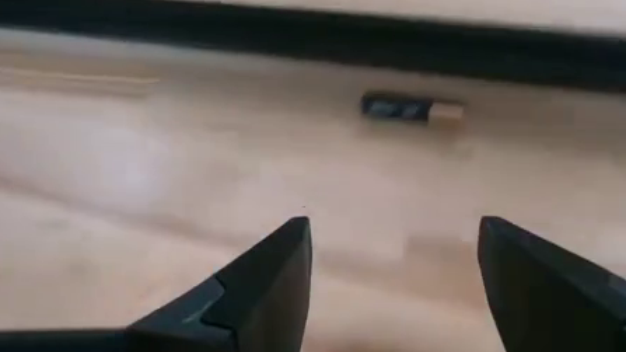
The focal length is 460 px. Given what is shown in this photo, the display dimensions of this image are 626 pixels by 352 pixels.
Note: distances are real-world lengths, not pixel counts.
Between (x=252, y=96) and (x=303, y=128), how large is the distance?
31 mm

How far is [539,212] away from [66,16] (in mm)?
258

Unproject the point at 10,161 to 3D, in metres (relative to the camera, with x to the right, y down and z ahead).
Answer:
(-0.181, -0.009, 0.291)

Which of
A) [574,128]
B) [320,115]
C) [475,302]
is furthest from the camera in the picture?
[320,115]

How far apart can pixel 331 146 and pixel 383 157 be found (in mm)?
25

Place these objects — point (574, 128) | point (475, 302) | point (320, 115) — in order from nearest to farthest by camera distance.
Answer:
point (574, 128), point (475, 302), point (320, 115)

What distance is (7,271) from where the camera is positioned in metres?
0.298

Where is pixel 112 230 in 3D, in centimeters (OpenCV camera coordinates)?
(-10.9, 3.0, 26.2)

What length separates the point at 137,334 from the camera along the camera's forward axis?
0.038 meters

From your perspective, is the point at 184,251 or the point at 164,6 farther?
the point at 184,251

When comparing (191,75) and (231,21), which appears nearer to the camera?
(231,21)

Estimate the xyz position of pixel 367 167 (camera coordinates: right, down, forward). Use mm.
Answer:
(25, -4, 201)

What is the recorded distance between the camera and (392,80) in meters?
0.192

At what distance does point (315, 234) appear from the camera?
0.213 meters

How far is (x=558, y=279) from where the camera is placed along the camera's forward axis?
0.229 ft

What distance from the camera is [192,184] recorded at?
0.783 feet

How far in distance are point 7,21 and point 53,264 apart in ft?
0.477

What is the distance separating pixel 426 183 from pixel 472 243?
1.24 inches

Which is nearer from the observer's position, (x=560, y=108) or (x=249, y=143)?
(x=560, y=108)

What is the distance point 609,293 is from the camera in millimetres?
64

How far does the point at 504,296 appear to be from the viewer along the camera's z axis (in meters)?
0.088

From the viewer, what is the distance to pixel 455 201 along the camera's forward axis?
0.187 meters

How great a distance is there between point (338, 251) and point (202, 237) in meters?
0.074
